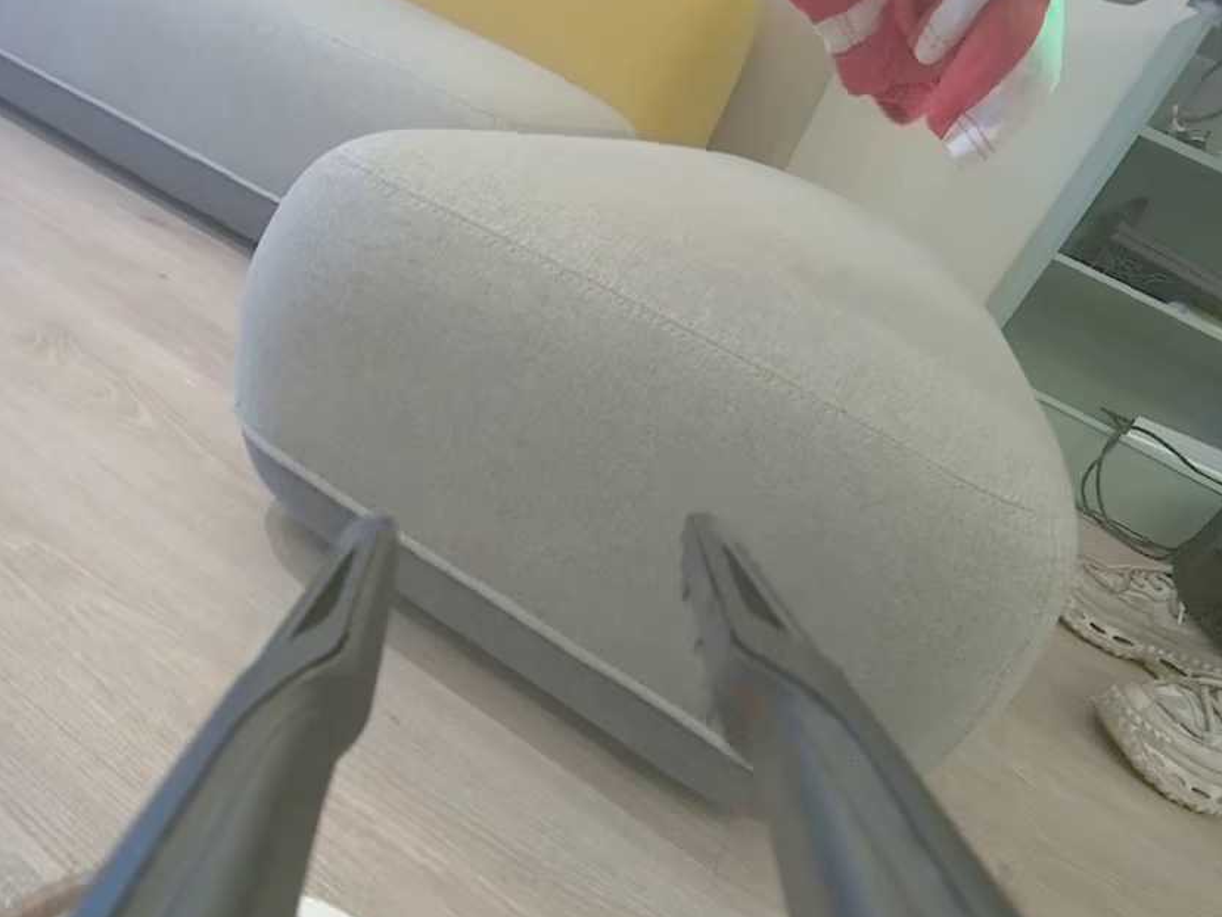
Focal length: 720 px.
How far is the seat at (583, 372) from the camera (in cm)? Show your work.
True size ~ 57.0 cm
Opposite edges: (300, 179), (1026, 673)
Size in the image = sqrt((1026 - 300)**2 + (673 - 179)**2) = 878 px
Distance = focal length * true size / size in the image = 720 * 57.0 / 878 = 46.7 cm
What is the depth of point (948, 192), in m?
1.627
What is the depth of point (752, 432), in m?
0.417
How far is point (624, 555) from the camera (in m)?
0.463
